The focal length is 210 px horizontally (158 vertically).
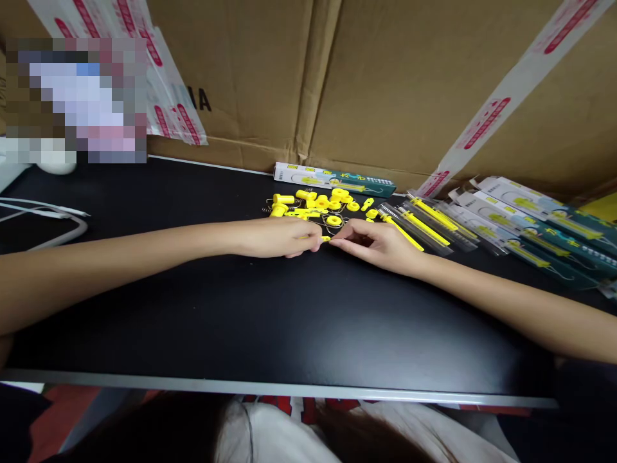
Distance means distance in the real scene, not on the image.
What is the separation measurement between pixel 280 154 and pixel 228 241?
26.8cm

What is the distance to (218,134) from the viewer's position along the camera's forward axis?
33.9 cm

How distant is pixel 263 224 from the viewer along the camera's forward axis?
0.201 meters

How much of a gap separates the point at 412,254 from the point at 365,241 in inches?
2.62

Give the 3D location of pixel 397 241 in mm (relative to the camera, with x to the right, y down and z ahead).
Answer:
(101, 16, 241)

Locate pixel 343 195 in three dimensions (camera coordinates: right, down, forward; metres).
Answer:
(0.059, -0.081, 0.360)

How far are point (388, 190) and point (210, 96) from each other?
334mm

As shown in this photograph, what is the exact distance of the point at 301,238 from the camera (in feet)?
0.752

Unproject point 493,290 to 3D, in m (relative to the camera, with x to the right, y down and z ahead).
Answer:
(0.197, 0.083, 0.224)

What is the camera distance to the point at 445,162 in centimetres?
36.9

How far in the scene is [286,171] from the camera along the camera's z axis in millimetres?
368

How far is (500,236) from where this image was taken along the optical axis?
352 mm

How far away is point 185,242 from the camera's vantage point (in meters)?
0.164

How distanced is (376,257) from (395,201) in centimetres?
21.9

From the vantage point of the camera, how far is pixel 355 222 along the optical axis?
245 millimetres

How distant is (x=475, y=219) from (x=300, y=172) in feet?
1.054

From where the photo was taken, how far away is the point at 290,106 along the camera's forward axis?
11.88 inches
